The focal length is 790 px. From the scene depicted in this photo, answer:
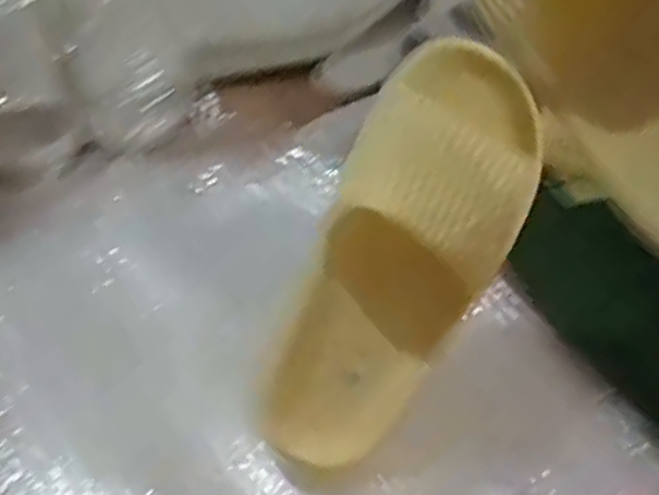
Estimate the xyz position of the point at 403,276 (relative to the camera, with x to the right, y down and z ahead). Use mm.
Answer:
(38, 15, 402)

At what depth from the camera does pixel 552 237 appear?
2.078ft

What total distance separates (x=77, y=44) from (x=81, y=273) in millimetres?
251

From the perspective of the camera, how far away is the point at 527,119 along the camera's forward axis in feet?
1.424

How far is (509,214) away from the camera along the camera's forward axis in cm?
41.4

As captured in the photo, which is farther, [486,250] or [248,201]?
[248,201]

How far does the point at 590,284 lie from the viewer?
0.634 m

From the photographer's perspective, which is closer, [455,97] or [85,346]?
[455,97]

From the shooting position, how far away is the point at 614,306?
631 millimetres

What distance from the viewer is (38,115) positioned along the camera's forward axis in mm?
698

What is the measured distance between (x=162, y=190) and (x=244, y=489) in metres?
0.292

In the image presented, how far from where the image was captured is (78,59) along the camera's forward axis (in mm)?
706

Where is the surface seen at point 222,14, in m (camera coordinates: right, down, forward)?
(-0.159, -0.346, 1.183)

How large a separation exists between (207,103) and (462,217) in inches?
17.67

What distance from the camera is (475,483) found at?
44.7cm

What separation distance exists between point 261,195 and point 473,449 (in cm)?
27.9

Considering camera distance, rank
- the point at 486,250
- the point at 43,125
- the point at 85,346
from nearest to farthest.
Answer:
the point at 486,250
the point at 85,346
the point at 43,125

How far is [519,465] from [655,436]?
0.364 ft

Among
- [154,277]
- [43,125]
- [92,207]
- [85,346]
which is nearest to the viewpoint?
[85,346]

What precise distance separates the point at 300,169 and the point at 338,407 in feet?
0.858

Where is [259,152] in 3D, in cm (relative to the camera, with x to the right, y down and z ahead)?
(-6.0, -8.2, 68.4)

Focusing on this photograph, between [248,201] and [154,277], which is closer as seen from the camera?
[154,277]

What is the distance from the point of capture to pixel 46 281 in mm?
553
